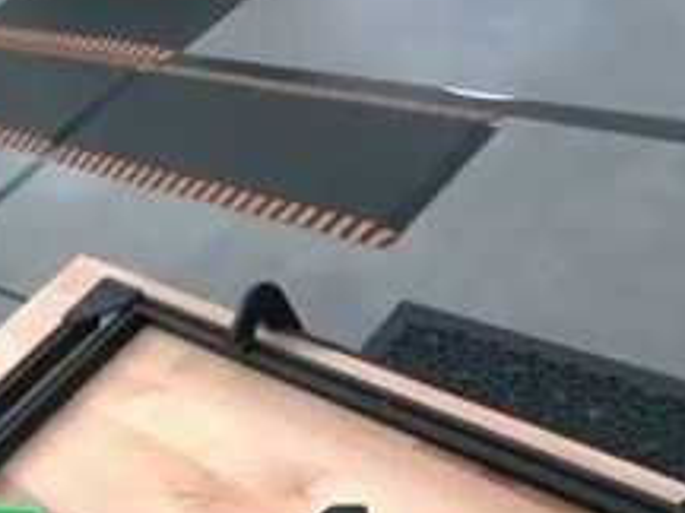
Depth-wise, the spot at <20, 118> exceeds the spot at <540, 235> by 1.6 metres.
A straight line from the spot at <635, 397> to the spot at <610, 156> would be 1.5 metres long.
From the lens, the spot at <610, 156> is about 2.5 metres away.
